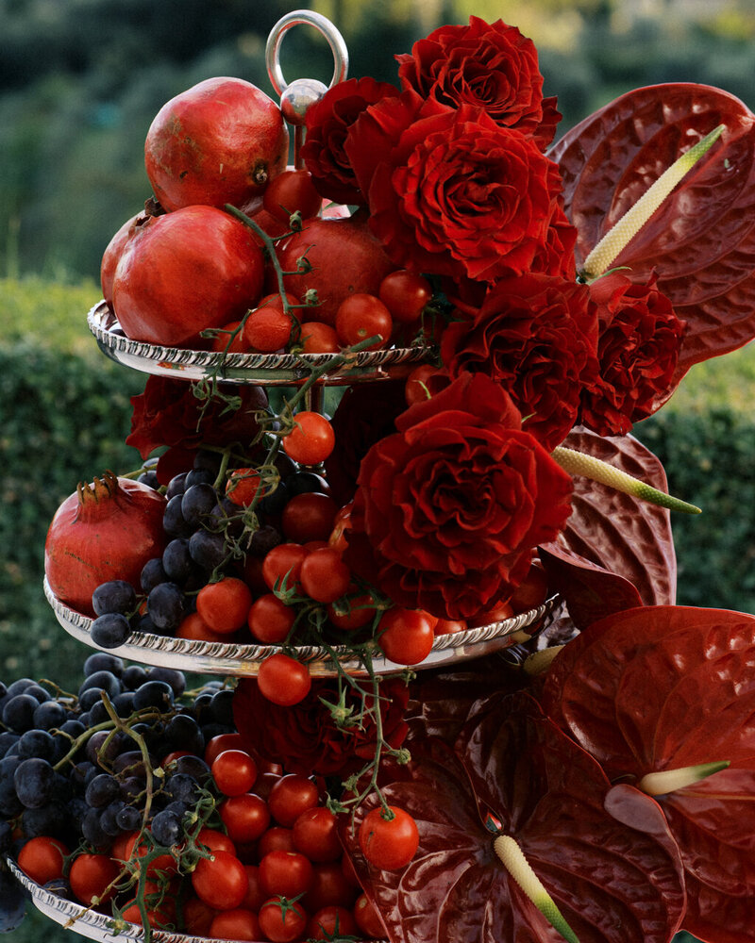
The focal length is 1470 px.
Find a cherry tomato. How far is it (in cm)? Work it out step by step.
Position in the image: (389, 837)
Edge pixels: (381, 806), (394, 869)
Span in the image = √((394 − 381)² + (869 − 806)²) = 64 px
Real span ≈ 3.4 cm
Distance = focal length × real span / span in the image = 1470 × 3.4 / 64 = 78.1 cm
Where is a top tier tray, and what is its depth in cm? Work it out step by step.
Position in the image: (245, 363)
Edge pixels: (98, 343), (424, 360)
Span in the image = √((424 − 98)² + (360 − 343)²) = 326 px
Real span ≈ 17.0 cm
Distance = focal length × real span / span in the image = 1470 × 17.0 / 326 = 76.7 cm
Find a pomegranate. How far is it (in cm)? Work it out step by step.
Position in the image: (186, 276)
Edge pixels: (118, 318), (252, 235)
Span in the image = √((252 − 118)² + (318 − 235)²) = 158 px
Real span ≈ 8.4 cm
Distance = focal length × real span / span in the image = 1470 × 8.4 / 158 = 78.2 cm
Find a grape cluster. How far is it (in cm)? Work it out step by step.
Position in the image: (202, 544)
Edge pixels: (92, 640), (294, 463)
Span in the image = √((294 − 92)² + (640 − 463)²) = 269 px
Real span ≈ 15.0 cm
Distance = focal length × real span / span in the image = 1470 × 15.0 / 269 = 82.0 cm
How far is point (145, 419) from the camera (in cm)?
88.2
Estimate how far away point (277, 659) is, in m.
0.763
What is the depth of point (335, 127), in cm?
78.8
